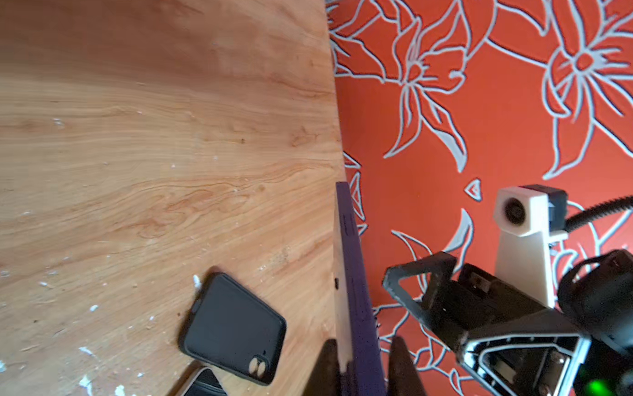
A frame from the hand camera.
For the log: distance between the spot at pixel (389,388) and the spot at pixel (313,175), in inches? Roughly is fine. 18 in
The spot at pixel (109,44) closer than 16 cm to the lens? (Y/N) N
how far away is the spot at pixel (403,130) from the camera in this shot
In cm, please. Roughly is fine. 65 cm
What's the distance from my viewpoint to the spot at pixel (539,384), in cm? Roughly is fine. 18 cm
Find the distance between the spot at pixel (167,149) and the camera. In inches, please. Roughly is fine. 12 in
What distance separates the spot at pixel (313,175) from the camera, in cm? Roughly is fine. 53 cm
